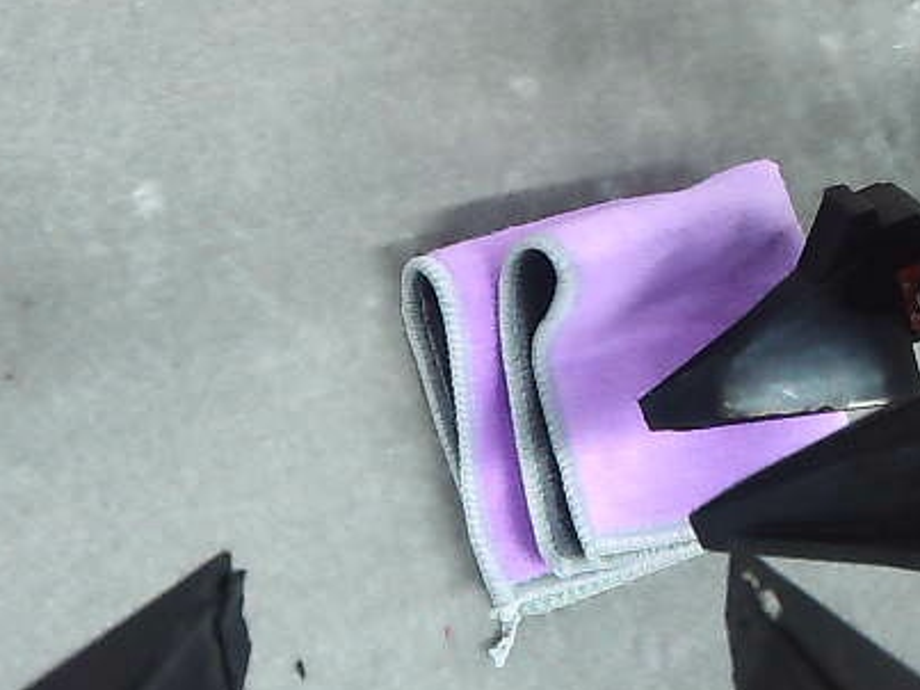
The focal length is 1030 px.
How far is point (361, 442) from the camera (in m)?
0.31
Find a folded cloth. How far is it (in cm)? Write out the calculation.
Location: (626, 327)
Edge pixels: (584, 209), (678, 560)
Span in pixels = sqrt((678 - 584)^2 + (560 - 209)^2) = 363 px
Physical span ≈ 11.5 cm
Depth = focal length * physical span / span in pixels = 1030 * 11.5 / 363 = 32.6 cm
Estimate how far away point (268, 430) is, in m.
0.30
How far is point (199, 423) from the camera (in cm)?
29.2
